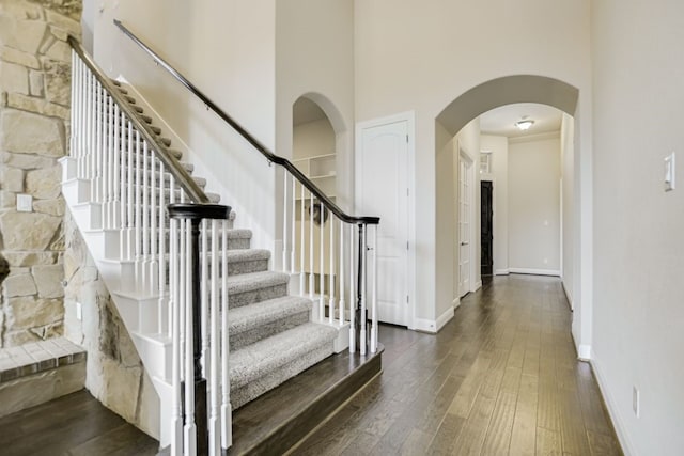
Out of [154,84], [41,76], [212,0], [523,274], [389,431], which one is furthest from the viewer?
[523,274]

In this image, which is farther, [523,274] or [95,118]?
[523,274]

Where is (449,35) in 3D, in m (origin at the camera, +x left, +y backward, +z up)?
(-1.13, -3.47, 2.03)

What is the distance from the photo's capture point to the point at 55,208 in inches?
109

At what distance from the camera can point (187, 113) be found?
3797 millimetres

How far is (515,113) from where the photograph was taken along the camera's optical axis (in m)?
6.19

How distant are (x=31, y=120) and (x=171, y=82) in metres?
1.64

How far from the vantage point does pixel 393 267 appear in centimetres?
377

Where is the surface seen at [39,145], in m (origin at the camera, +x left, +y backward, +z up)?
(2.49, -2.71, 0.68)

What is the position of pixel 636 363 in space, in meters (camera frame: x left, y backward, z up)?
(-1.37, -1.53, -0.63)

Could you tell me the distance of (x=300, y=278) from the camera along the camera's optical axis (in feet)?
9.09

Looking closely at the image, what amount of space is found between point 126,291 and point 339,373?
54.2 inches

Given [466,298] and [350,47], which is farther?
[466,298]

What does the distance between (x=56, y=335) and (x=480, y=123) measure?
7.16 m

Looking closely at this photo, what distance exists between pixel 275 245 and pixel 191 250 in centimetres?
164

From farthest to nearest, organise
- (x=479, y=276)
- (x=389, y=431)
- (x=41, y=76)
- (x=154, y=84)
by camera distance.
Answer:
(x=479, y=276) > (x=154, y=84) > (x=41, y=76) > (x=389, y=431)

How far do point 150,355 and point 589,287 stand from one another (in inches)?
130

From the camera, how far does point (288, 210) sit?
3025 millimetres

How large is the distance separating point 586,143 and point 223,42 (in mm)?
3607

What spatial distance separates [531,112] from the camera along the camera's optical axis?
615 centimetres

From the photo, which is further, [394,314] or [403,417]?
[394,314]

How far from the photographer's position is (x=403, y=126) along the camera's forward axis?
12.1 ft

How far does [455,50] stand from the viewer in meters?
3.42
